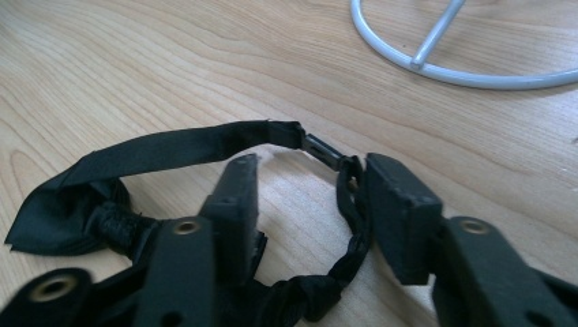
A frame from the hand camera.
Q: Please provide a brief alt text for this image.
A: Robot gripper over a black fabric band on a wooden surface
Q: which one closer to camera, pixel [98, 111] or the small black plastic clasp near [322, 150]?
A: The small black plastic clasp near [322, 150]
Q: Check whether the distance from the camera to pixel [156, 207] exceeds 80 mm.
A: Yes
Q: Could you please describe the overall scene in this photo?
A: A dark two-fingered gripper reaches in from the bottom of the view, over a light surface with a wood grain. A loop of black fabric lies on the surface around and behind its fingers. Part of a pale grey, curved frame is visible in the upper right.
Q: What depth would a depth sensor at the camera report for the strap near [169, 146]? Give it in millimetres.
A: About 108 mm
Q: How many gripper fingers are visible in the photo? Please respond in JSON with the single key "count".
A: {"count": 2}
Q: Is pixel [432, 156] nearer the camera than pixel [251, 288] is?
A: No
